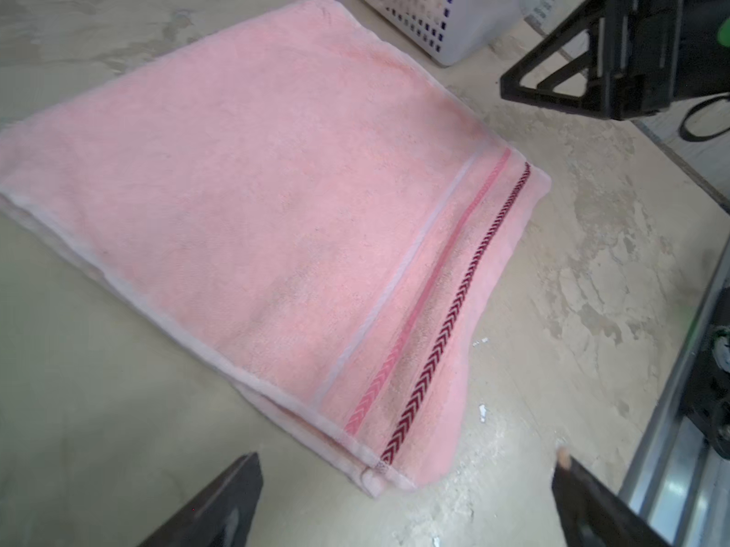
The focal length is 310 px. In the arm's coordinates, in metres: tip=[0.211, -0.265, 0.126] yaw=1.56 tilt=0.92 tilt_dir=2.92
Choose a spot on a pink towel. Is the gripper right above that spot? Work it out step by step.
Pink towel: pixel (273, 185)
Spot straight below the gripper: (355, 426)
Offset right in the picture ≈ -0.078 m
Offset up in the picture ≈ 0.171 m
Picture right, in the arm's axes = (cos(yaw), sin(yaw)) = (cos(1.56), sin(1.56)) = (0.011, 1.000)
Picture up, in the arm's axes = (-sin(yaw), cos(yaw)) = (-1.000, 0.011)
Move = offset right · picture right + offset up · picture up = -0.078 · (0.011, 1.000) + 0.171 · (-1.000, 0.011) = (-0.172, -0.076) m
New position = tip + move = (0.211, -0.265) + (-0.172, -0.076) = (0.039, -0.341) m
Distance to move = √((-0.172)² + (-0.076)²) = 0.188 m
Lined up (within 0.02 m)? 0.188 ≥ 0.02, so no
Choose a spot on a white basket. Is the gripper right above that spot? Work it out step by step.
White basket: pixel (450, 27)
Spot straight below the gripper: (355, 426)
Offset right in the picture ≈ 0.082 m
Offset up in the picture ≈ 0.385 m
Picture right, in the arm's axes = (cos(yaw), sin(yaw)) = (cos(1.56), sin(1.56)) = (0.011, 1.000)
Picture up, in the arm's axes = (-sin(yaw), cos(yaw)) = (-1.000, 0.011)
Move = offset right · picture right + offset up · picture up = 0.082 · (0.011, 1.000) + 0.385 · (-1.000, 0.011) = (-0.384, 0.086) m
New position = tip + move = (0.211, -0.265) + (-0.384, 0.086) = (-0.173, -0.179) m
Distance to move = √((-0.384)² + 0.086²) = 0.394 m
Lined up (within 0.02 m)? 0.394 ≥ 0.02, so no
